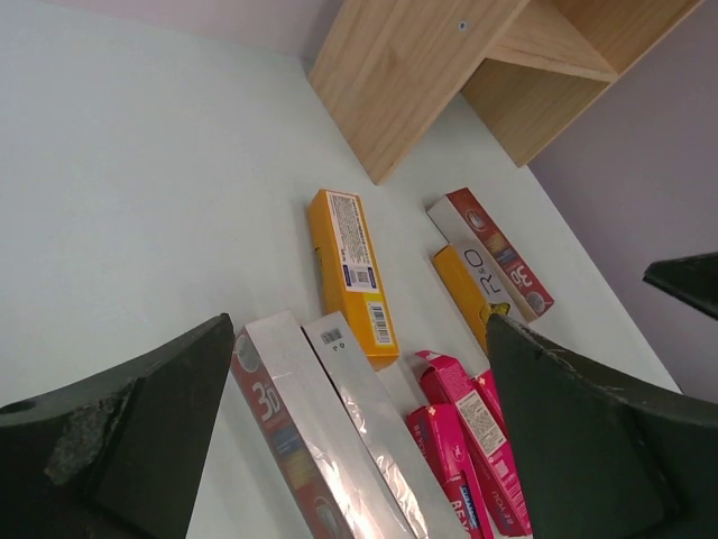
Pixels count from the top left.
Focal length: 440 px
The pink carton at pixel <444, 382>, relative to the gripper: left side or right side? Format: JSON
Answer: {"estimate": "right"}
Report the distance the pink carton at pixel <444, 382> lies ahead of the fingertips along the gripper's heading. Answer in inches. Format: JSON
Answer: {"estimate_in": 4.0}
